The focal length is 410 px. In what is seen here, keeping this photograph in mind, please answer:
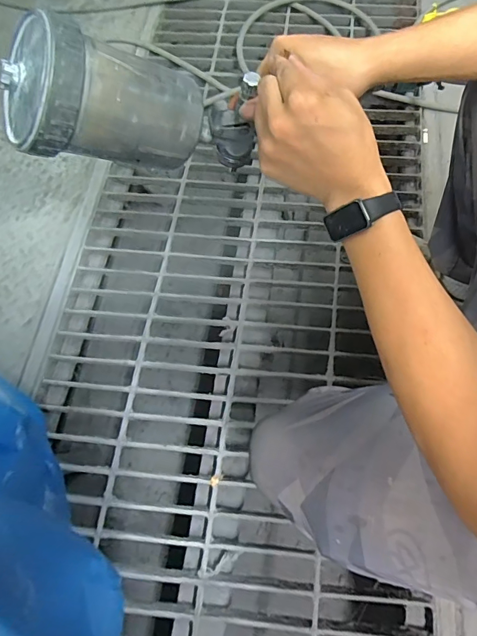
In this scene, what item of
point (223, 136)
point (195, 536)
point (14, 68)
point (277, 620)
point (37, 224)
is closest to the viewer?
point (14, 68)

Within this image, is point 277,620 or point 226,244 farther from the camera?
point 226,244

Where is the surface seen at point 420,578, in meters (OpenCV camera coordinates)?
(0.186, 0.243, 0.433)

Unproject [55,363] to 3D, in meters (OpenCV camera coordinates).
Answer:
(-0.326, 0.061, 0.919)

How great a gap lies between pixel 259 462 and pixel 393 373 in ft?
0.979

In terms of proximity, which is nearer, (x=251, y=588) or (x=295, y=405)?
(x=295, y=405)

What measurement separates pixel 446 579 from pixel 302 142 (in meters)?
0.420

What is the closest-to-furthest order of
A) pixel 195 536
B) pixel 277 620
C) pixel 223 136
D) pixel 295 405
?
pixel 223 136 < pixel 295 405 < pixel 277 620 < pixel 195 536

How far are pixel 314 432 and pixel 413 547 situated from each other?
0.151m

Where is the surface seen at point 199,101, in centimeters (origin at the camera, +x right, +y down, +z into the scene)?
(-3.1, -18.8, 33.4)

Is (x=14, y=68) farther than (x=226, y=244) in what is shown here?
No

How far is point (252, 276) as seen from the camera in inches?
33.19

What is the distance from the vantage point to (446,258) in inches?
22.72

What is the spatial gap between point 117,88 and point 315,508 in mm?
464

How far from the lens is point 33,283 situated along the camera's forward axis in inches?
36.49

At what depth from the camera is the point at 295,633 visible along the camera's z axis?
711mm

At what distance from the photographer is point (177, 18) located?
1016 millimetres

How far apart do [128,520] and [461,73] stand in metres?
0.819

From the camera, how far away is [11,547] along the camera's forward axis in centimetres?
39.7

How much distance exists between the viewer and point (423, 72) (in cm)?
29.8

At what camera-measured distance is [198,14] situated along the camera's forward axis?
996 mm

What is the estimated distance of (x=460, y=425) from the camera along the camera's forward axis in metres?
0.267

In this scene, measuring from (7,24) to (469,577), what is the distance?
4.933 ft
